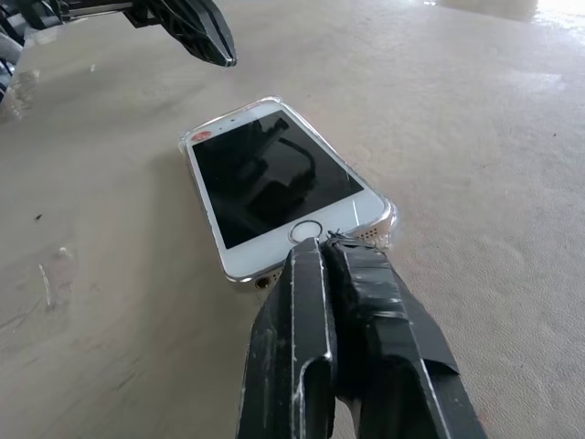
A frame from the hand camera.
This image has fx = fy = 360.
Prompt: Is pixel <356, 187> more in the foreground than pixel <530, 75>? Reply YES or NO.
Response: YES

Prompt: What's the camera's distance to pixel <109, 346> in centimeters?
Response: approx. 12.9 centimeters

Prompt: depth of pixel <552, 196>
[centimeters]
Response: approx. 13.2 centimeters

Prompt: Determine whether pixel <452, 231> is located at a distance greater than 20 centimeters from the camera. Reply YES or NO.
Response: NO

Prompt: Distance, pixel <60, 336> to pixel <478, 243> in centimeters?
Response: approx. 15.8 centimeters

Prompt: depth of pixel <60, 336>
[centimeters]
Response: approx. 13.7 centimeters

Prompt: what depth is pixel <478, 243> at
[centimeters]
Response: approx. 12.4 centimeters

